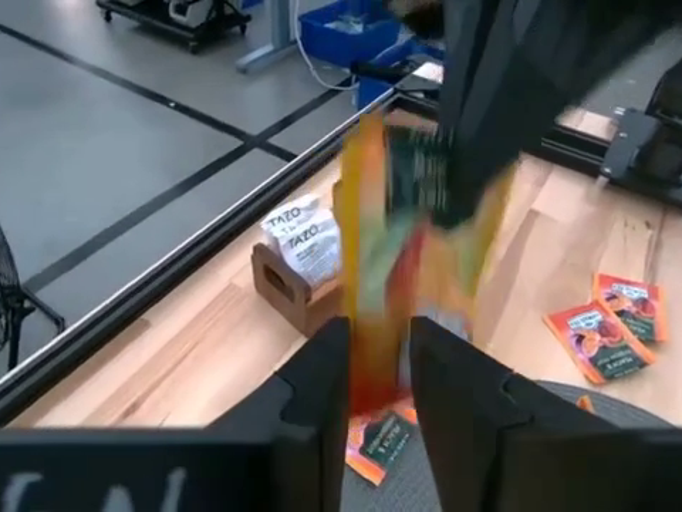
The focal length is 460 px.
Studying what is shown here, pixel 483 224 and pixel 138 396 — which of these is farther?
pixel 138 396

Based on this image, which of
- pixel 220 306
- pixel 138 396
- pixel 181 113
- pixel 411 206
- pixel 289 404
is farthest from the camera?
pixel 181 113

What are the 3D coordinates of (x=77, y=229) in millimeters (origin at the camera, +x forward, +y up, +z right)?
(1719, 99, -992)

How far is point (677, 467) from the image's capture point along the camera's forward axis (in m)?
0.035

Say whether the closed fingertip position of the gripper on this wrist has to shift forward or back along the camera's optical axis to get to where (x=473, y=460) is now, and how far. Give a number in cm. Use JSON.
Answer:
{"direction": "back", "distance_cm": 4.2}

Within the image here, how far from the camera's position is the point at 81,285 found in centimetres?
152.8

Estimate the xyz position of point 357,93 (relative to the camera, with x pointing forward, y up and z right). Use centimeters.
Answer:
(244.5, 86.2, 8.5)

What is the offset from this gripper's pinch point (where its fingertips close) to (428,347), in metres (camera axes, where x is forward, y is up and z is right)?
(-0.022, 0.003, 0.007)

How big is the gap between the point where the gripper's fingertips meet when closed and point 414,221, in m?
0.032

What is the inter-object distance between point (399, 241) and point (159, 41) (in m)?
3.400

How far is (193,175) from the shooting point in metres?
1.994

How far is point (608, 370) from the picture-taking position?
1.306 ft

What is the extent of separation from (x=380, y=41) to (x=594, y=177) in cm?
242.8

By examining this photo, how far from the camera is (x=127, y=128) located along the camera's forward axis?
2239 millimetres

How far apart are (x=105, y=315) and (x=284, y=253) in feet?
0.544

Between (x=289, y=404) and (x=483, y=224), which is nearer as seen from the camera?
(x=289, y=404)

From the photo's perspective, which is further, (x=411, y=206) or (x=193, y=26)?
(x=193, y=26)

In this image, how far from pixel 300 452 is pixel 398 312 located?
0.221ft

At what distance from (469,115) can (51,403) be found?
38.4cm

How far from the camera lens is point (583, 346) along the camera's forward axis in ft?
1.363

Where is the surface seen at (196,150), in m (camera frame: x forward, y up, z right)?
(2.130, 0.490, -0.669)

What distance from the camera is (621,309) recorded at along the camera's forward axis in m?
0.447

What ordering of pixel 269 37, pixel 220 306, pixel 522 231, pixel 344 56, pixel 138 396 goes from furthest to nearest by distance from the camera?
pixel 269 37 > pixel 344 56 > pixel 522 231 > pixel 220 306 > pixel 138 396

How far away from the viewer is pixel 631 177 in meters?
0.578

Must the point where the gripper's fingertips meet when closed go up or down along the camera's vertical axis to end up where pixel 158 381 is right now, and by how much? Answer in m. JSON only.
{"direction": "down", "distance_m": 0.083}

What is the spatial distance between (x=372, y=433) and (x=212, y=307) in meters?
0.188

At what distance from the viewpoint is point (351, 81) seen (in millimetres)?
2687
